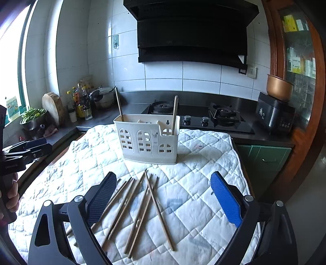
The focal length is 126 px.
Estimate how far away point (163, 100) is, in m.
1.065
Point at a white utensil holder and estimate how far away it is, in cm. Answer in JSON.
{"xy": [147, 139], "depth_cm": 35.9}
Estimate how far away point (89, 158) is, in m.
0.422
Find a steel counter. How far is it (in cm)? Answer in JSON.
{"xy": [106, 119], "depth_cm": 82.3}
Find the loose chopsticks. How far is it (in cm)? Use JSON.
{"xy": [141, 202], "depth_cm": 27.1}
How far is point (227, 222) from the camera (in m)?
0.211
